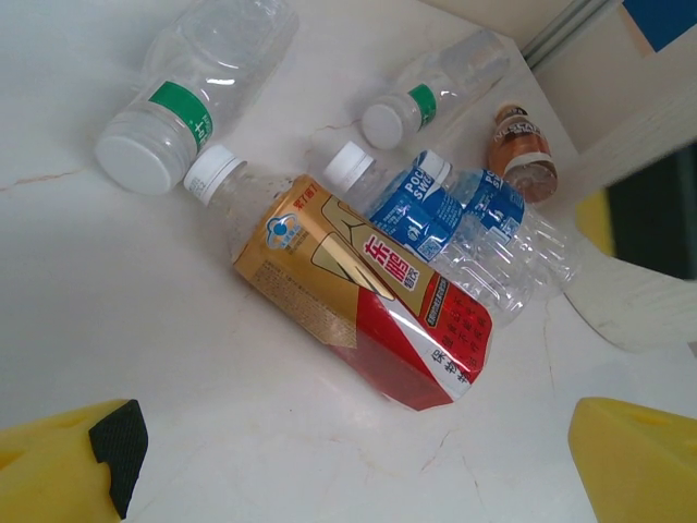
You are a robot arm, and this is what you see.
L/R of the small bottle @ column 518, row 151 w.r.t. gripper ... right
